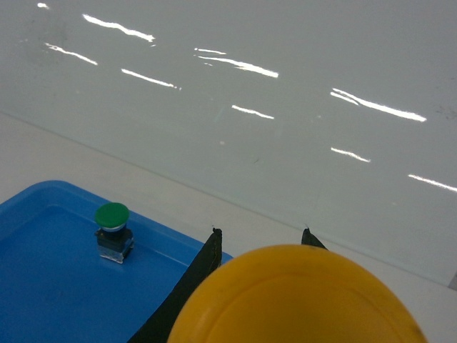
Edge to edge, the green button spans four centimetres.
